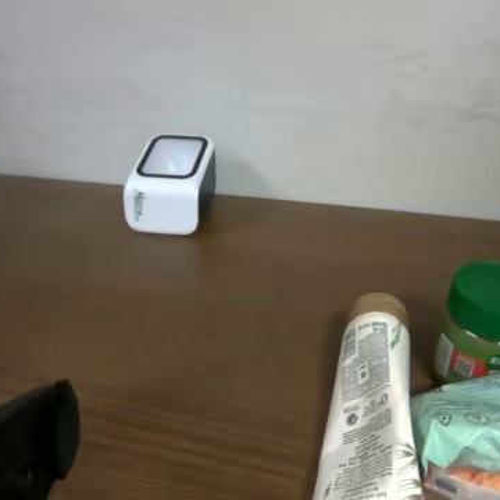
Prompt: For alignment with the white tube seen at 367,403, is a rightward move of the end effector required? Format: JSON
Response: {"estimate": true}

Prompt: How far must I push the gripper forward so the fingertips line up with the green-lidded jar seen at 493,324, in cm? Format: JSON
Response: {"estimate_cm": 16.9}

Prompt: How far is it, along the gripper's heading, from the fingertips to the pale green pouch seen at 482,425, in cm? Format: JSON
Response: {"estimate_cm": 10.1}

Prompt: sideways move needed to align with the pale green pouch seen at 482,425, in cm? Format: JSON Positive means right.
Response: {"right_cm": 9.8}

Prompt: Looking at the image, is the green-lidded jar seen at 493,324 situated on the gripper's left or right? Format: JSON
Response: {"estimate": "right"}

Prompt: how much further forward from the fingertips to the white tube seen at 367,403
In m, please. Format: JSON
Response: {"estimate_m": 0.136}

